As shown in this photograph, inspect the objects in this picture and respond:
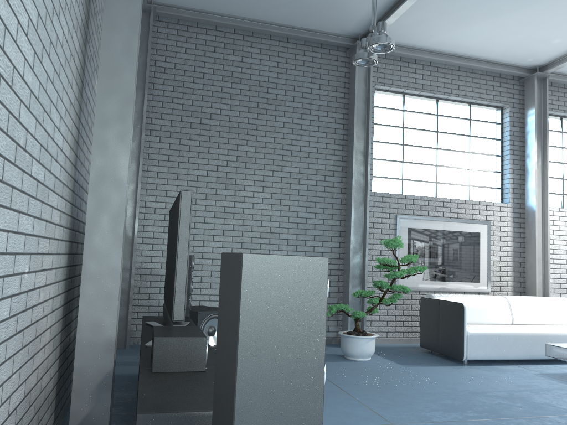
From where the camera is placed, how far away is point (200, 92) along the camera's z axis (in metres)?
6.09

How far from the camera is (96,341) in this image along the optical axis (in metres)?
2.65

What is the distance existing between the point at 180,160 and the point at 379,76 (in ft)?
9.78

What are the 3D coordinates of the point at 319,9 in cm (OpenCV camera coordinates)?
(43, -240, 579)

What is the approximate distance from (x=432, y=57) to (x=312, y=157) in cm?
220

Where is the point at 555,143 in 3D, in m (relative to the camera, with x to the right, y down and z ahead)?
(4.29, -1.09, 7.75)

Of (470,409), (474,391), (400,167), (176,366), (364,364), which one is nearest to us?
(176,366)

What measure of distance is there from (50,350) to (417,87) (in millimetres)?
5941

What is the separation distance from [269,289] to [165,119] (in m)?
5.11

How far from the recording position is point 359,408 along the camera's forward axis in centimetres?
353

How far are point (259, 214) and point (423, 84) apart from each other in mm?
3037

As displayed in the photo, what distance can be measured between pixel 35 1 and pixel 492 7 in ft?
17.4

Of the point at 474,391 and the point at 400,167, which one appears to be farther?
the point at 400,167

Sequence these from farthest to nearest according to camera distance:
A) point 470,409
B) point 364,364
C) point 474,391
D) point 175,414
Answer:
1. point 364,364
2. point 474,391
3. point 470,409
4. point 175,414

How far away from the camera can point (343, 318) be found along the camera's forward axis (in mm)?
6191

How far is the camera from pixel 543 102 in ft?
23.6

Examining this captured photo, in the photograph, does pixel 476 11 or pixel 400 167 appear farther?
pixel 400 167

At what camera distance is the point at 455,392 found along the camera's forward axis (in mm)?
4089

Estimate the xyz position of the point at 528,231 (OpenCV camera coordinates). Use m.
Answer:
(3.51, 0.27, 7.04)

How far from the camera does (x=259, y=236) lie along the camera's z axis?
6133 millimetres

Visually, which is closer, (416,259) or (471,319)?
(416,259)

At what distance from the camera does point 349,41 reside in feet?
21.2

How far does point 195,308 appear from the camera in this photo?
5.42 meters
